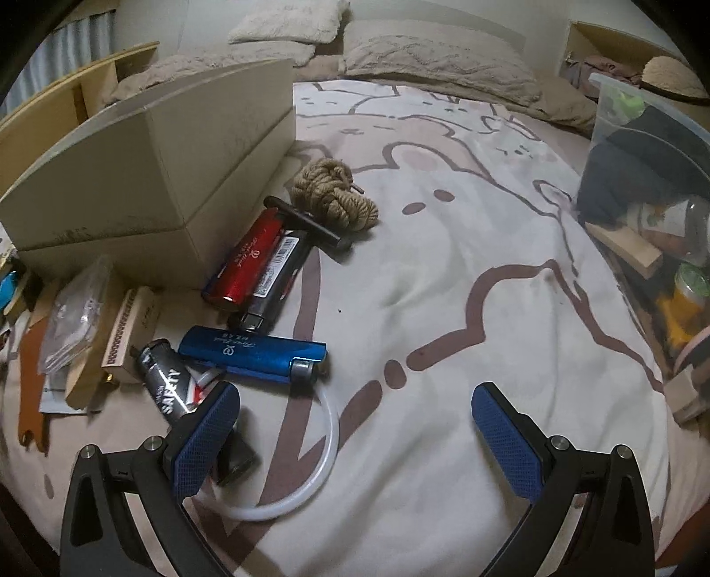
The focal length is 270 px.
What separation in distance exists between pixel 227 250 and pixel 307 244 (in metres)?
0.057

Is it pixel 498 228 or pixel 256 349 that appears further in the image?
pixel 498 228

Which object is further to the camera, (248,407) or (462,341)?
(462,341)

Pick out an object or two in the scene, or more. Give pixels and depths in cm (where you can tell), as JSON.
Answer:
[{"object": "red tube", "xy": [249, 262], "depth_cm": 15.0}, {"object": "clear hose", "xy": [301, 495]}, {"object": "plastic bag", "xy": [76, 311]}, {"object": "clear plastic bin", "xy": [657, 178]}]

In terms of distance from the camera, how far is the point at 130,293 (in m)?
0.120

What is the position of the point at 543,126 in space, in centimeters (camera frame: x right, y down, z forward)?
(55.2, -53.2, 54.0)

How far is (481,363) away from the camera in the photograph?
0.431ft

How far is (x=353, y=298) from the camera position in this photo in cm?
15.6

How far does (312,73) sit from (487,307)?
83.0 cm

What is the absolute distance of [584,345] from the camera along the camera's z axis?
138mm

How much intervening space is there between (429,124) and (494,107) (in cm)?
37.2

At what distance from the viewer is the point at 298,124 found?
1.156ft

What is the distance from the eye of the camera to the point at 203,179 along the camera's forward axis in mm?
127

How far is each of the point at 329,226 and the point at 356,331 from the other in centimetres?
8.0

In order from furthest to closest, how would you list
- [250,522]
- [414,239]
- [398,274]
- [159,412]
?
[414,239] > [398,274] > [159,412] > [250,522]

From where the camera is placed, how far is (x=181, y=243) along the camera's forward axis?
12.6 centimetres

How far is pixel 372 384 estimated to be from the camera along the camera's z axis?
0.123 metres

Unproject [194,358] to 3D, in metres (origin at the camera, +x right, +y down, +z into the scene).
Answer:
(-0.083, 0.027, 0.120)
